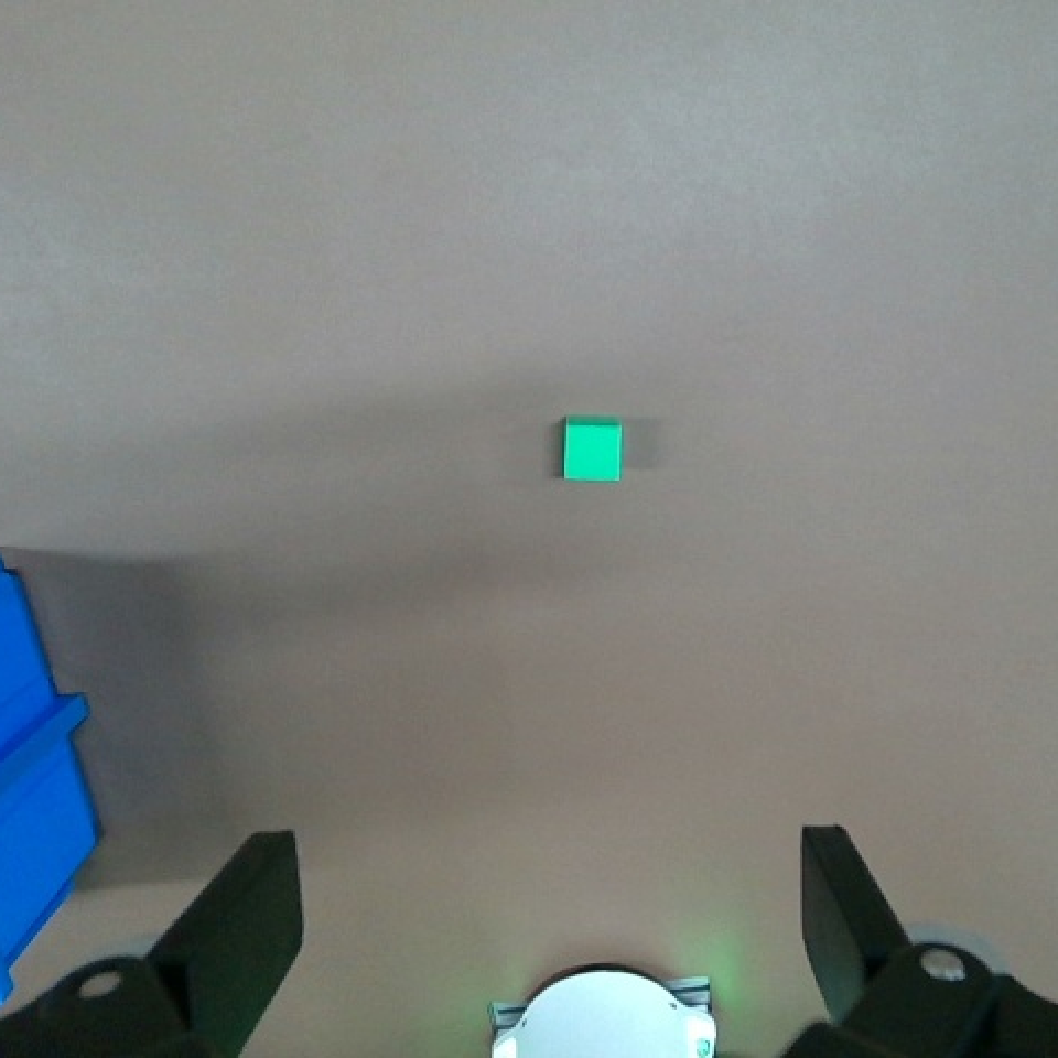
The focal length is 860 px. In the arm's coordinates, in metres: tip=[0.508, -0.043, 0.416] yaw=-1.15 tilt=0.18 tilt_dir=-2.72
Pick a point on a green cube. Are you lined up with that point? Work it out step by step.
Green cube: pixel (591, 439)
Spot straight below the gripper: (584, 445)
Offset right in the picture ≈ 0.004 m
Offset up in the picture ≈ 0.005 m
Picture right, in the arm's axes = (cos(yaw), sin(yaw)) = (cos(-1.15), sin(-1.15)) = (0.408, -0.913)
Picture up, in the arm's axes = (-sin(yaw), cos(yaw)) = (0.913, 0.408)
Move = offset right × picture right + offset up × picture up = 0.004 × (0.408, -0.913) + 0.005 × (0.913, 0.408) = (0.006, -0.002) m
Goal = tip + move = (0.508, -0.043) + (0.006, -0.002) = (0.514, -0.045) m
Distance to move = √(0.006² + (-0.002)²) = 0.006 m
Lined up (within 0.02 m)? 0.006 < 0.02, so yes
